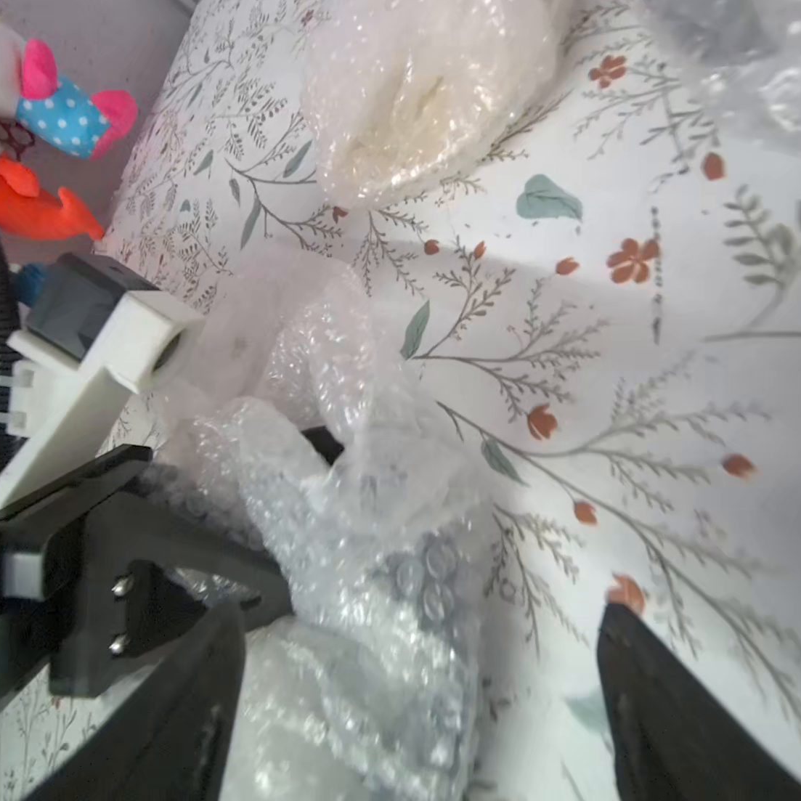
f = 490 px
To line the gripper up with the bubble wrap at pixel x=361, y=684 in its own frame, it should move 2.0cm to the left and 6.8cm down.
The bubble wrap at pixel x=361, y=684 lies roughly 7.7cm from the fingertips.
